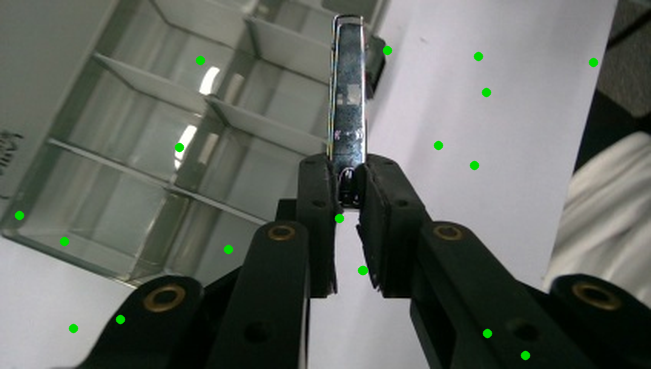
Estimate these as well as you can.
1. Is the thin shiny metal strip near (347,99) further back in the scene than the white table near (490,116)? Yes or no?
No.
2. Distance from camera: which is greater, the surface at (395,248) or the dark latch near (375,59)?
dark latch near (375,59)
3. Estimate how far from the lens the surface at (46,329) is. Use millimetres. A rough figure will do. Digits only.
184
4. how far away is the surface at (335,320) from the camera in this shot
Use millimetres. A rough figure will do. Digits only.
194
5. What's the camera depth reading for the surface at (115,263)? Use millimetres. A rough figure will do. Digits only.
191
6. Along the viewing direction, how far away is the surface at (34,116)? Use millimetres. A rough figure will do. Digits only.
192
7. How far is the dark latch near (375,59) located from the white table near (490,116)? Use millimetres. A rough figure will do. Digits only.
90
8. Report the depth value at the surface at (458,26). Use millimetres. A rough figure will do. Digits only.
227
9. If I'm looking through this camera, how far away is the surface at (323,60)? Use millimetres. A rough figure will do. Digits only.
188
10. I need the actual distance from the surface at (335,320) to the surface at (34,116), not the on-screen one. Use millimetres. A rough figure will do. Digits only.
211
